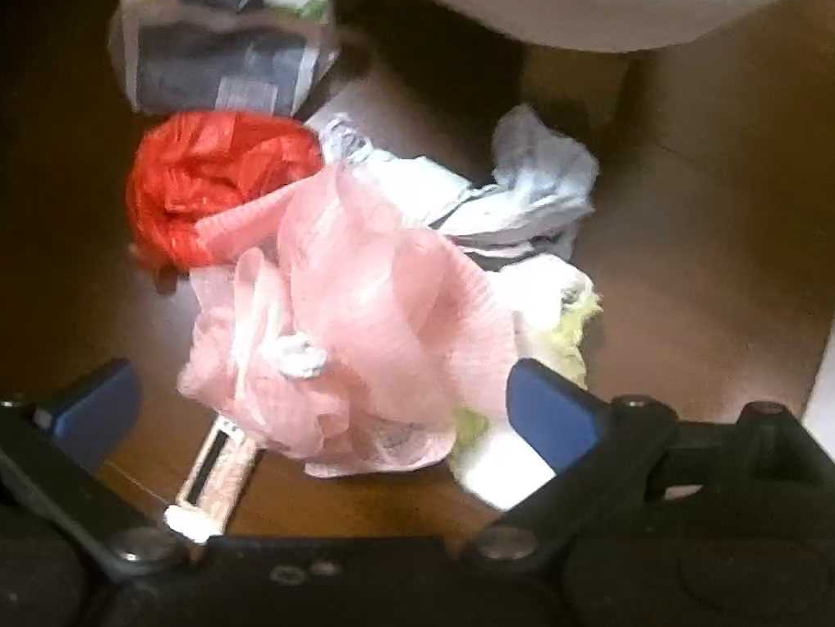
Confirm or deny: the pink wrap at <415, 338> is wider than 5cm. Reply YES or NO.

YES.

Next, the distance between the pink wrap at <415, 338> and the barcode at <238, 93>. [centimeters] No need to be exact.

18cm.

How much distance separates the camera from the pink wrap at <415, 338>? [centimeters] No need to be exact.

20cm.

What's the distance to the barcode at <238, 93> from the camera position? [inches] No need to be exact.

13in.

